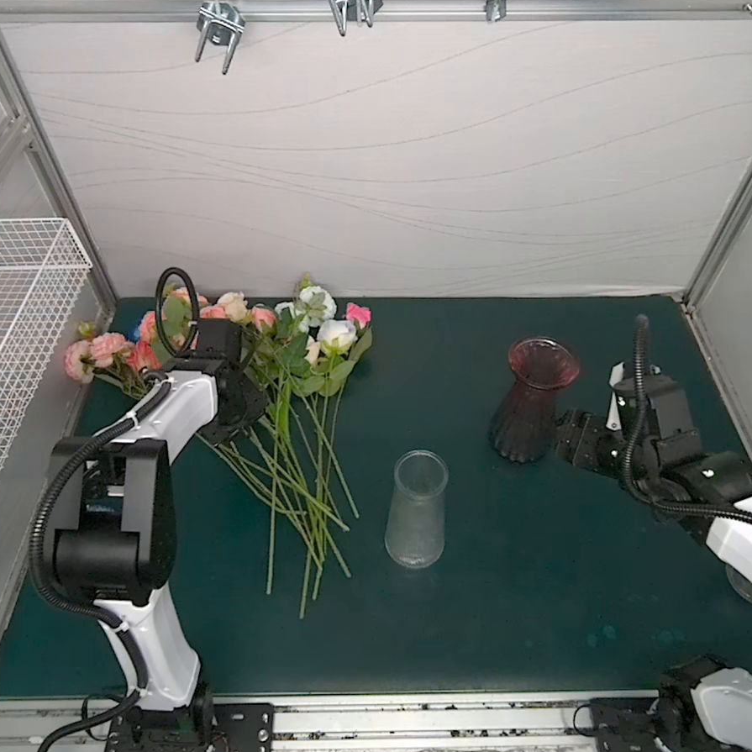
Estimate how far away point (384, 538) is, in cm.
91.4
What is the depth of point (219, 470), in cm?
99.5
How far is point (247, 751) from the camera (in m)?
0.739
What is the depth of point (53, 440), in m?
0.520
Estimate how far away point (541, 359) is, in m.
0.907
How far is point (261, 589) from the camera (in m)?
0.865
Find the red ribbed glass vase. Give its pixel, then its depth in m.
(525, 435), 0.950 m
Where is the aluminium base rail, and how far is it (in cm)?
(374, 733), 76.4 cm
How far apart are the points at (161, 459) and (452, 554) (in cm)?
52.9
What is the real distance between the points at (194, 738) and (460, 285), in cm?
88.6
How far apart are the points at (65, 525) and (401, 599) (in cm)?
52.2
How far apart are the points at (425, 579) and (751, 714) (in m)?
0.420
